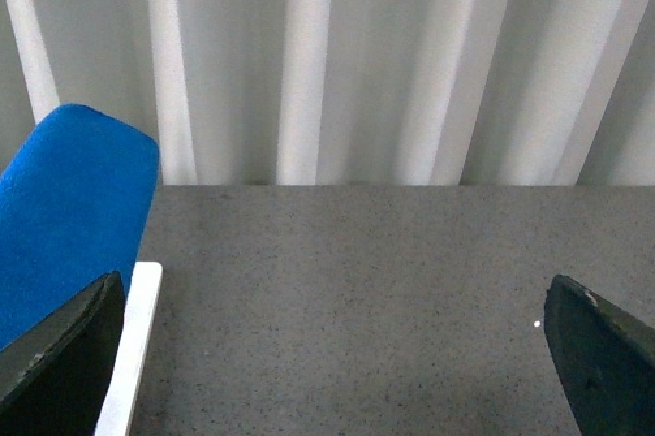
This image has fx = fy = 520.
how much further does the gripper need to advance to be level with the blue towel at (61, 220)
192 millimeters
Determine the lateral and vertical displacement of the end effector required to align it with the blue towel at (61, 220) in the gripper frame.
Left 147 millimeters, down 110 millimeters
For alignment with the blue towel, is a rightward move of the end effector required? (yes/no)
No
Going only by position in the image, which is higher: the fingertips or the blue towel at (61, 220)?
The blue towel at (61, 220)
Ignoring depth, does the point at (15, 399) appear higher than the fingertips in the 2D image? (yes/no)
No
